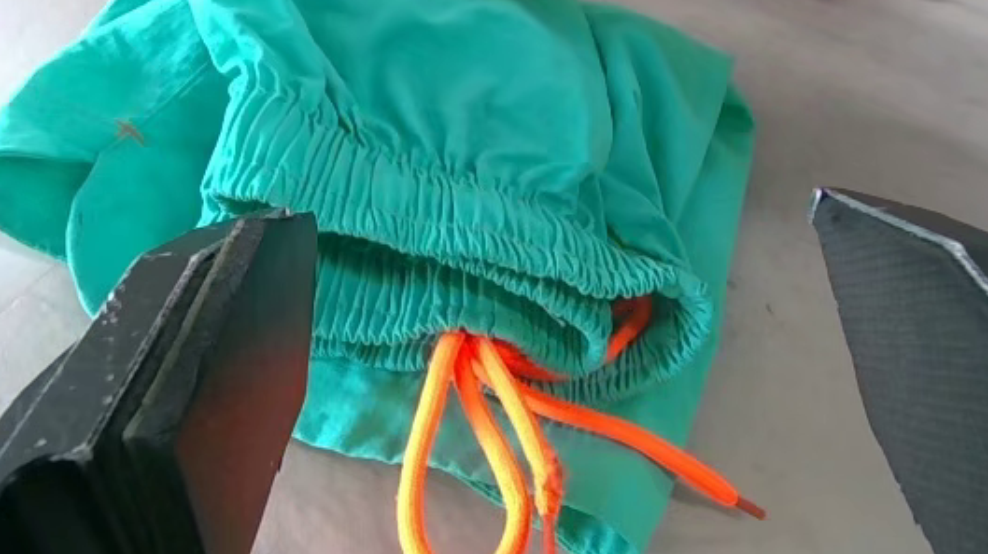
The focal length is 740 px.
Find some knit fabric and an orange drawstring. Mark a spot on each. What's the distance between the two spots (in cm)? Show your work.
Knit fabric: at (514, 159), depth ~ 16.5 cm
Orange drawstring: at (473, 360), depth ~ 14.6 cm
Offset across the image ~ 4.1 cm
Depth offset = 16.5 - 14.6 = 1.9 cm
Straight-line distance = sqrt(offset across the image**2 + depth offset**2) = sqrt(4.1**2 + 1.9**2) = 4.5 cm
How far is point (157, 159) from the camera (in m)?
0.158
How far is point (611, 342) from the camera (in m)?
0.168
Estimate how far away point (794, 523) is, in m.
0.160
